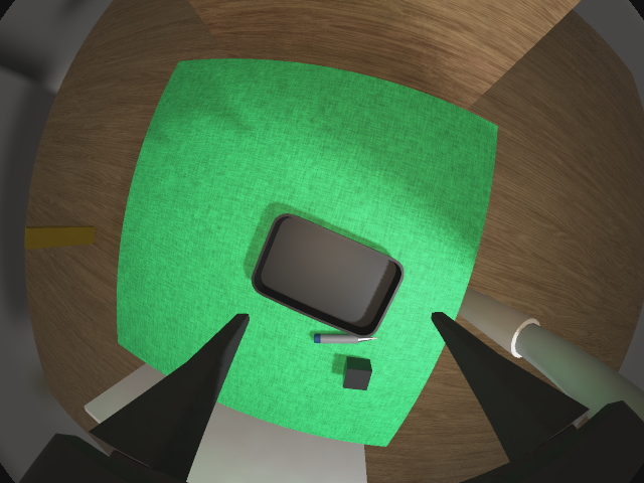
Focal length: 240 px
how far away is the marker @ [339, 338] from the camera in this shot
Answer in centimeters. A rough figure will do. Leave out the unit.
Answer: 38
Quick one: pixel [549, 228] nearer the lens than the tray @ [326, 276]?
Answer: no
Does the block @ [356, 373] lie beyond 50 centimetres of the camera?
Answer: no
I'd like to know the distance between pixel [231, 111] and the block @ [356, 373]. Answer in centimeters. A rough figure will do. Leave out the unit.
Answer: 51
